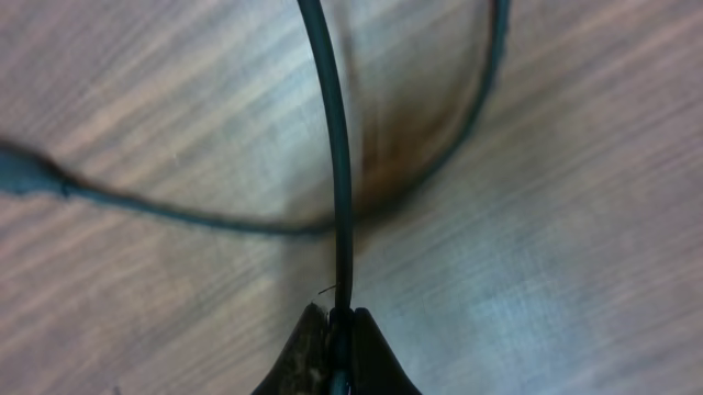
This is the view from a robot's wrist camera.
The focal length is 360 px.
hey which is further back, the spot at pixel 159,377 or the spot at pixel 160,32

the spot at pixel 159,377

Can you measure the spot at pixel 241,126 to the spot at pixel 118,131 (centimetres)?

approximately 4.2 cm

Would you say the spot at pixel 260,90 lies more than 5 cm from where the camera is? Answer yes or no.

yes

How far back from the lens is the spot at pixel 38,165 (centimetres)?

approximately 11.8 cm

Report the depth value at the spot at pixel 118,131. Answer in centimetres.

approximately 11.5 cm

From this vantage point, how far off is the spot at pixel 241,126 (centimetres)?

approximately 11.1 cm

